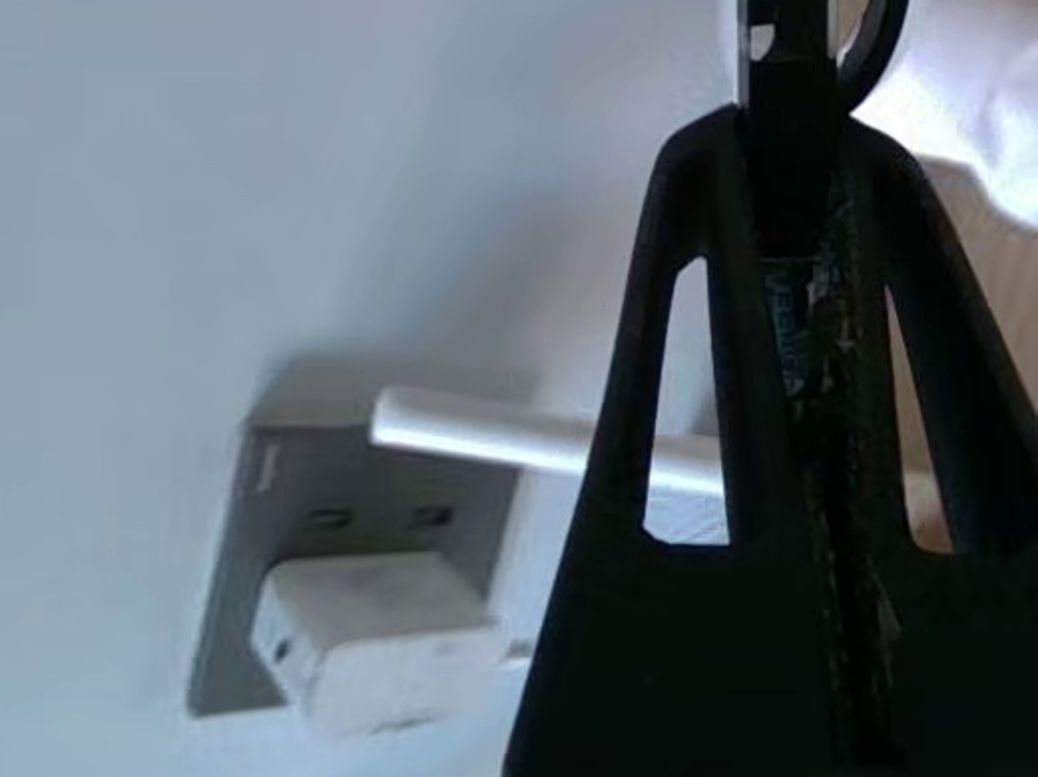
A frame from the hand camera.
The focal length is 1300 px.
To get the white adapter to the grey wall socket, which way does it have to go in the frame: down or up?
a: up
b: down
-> a: up
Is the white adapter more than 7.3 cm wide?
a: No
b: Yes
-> a: No
